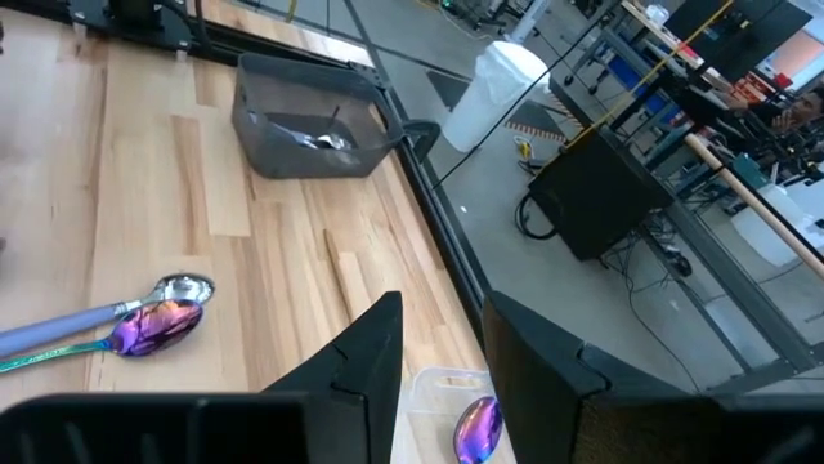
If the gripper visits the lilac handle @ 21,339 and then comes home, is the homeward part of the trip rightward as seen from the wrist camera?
Yes.
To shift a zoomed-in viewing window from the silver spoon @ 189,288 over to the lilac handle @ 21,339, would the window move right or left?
Left.
